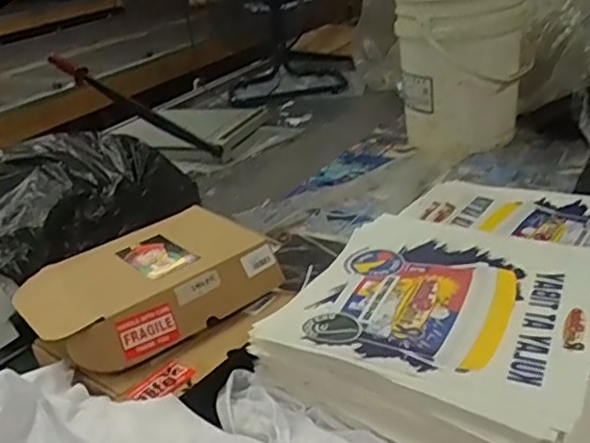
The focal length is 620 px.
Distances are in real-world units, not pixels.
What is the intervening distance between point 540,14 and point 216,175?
35.31 inches

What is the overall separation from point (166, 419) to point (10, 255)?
1.296 feet

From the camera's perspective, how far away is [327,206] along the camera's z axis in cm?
135.4

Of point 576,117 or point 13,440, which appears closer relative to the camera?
point 13,440

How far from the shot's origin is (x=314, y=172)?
1.501 metres

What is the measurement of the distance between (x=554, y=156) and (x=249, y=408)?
3.755ft

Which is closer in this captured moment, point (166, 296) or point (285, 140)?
point (166, 296)

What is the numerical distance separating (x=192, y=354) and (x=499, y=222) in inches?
26.54

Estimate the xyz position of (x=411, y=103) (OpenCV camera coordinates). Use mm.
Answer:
(291, -294, 1546)

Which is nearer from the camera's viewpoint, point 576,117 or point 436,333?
point 436,333

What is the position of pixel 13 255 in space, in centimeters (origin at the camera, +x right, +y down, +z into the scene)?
(-41.3, 5.0, 91.0)

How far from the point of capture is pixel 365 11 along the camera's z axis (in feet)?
7.834

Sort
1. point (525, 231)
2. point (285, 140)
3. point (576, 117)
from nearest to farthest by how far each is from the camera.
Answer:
1. point (525, 231)
2. point (576, 117)
3. point (285, 140)

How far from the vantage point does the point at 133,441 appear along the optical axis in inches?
25.47

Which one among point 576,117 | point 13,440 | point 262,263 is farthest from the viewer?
point 576,117

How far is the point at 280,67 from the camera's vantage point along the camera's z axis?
2372 millimetres

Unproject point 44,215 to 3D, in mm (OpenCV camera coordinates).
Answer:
(-387, -10, 958)

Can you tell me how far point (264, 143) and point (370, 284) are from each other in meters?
0.998

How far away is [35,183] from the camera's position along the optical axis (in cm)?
104.6

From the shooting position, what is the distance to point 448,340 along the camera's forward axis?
0.725 m

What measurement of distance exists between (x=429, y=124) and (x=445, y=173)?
16.9cm

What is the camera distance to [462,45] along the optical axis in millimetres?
1423

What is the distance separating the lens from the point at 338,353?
703mm
